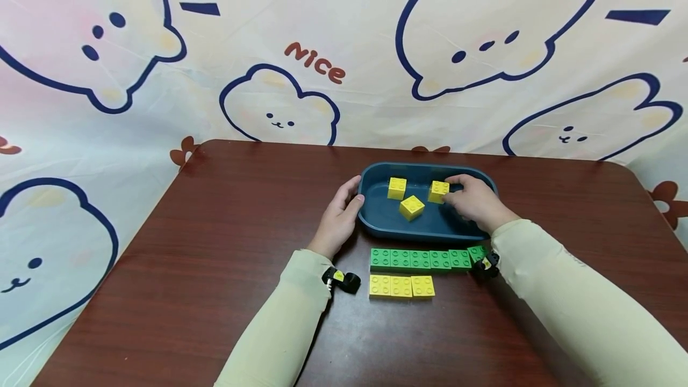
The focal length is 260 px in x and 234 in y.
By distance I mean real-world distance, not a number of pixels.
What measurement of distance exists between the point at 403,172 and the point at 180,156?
504 mm

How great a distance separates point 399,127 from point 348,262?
1.058ft

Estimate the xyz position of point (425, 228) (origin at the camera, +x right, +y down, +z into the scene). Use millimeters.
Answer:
(140, 71, 482)

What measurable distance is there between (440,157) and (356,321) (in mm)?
431

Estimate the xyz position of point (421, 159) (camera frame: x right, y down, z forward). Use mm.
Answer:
(166, -89, 600)

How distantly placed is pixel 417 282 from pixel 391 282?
3.9cm

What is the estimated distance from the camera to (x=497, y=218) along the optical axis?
1.179ft

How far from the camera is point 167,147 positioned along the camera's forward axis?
1.764 ft

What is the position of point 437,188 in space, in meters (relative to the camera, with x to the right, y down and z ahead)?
(0.167, -0.012, 0.492)

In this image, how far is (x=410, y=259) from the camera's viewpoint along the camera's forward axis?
413 mm

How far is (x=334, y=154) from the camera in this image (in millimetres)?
630

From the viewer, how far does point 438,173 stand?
511 mm

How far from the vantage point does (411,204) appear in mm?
472

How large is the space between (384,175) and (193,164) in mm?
443

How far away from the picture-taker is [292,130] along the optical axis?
0.59m

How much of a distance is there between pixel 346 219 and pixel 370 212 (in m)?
0.10

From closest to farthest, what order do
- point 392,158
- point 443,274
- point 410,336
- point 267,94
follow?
point 410,336 < point 443,274 < point 267,94 < point 392,158

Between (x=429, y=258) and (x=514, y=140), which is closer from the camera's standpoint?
(x=429, y=258)

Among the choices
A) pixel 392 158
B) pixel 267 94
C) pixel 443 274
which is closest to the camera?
pixel 443 274

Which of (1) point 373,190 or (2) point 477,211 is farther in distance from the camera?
(1) point 373,190

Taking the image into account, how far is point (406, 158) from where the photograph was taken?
1.970 feet

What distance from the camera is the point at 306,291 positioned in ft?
1.18

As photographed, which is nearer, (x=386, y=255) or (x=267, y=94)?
(x=386, y=255)
